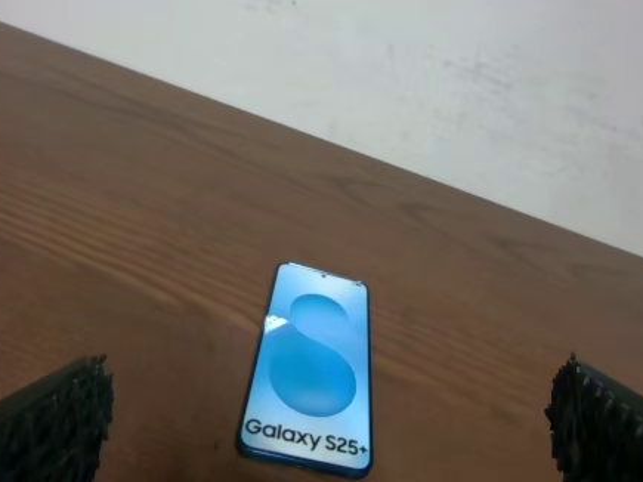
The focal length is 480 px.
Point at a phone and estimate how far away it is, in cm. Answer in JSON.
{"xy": [305, 429], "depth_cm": 26.2}
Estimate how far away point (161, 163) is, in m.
0.455
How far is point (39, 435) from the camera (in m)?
0.072
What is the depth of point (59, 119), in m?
0.463
